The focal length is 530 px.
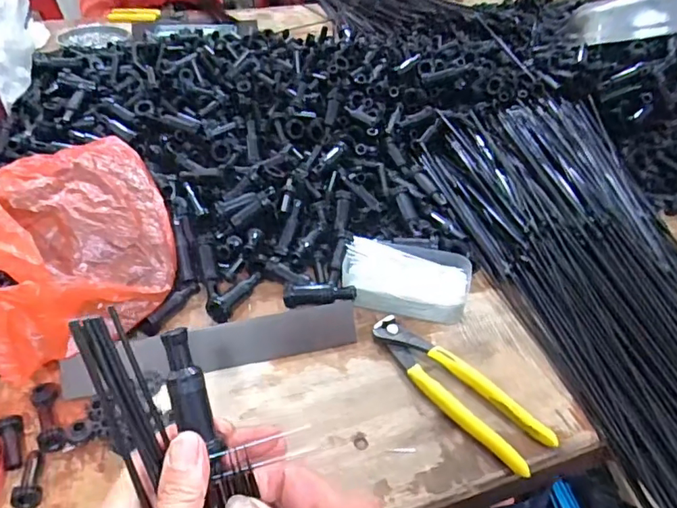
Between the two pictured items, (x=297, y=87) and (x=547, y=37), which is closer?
(x=297, y=87)

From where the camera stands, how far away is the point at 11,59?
0.658 meters

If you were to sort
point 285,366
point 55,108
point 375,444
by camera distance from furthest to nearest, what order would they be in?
point 55,108 → point 285,366 → point 375,444

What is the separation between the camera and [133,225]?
0.490 m

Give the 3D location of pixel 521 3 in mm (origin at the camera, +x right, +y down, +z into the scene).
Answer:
(416, -568, 1203)

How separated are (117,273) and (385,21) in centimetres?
77.6

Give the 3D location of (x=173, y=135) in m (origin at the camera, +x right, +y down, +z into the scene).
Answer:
(-0.195, -0.140, 0.629)

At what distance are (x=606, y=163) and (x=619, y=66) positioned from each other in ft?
0.963

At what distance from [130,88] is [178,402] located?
0.550 m

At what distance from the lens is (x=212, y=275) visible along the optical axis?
51.0 centimetres

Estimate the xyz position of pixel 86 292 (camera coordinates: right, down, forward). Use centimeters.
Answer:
(-19.6, 3.0, 41.2)

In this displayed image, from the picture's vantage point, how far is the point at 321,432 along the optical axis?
40.7 cm

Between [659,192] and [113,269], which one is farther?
[659,192]

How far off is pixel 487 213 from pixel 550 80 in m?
0.339

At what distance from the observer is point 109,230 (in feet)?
1.537

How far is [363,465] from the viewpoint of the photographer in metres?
0.388

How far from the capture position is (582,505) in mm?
859

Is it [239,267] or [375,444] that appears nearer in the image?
[375,444]

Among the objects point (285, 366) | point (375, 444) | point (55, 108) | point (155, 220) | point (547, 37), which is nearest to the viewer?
point (375, 444)

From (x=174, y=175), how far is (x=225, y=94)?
0.153 metres

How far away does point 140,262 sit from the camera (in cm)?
47.9

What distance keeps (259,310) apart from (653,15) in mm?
845

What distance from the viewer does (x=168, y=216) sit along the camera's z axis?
1.705ft
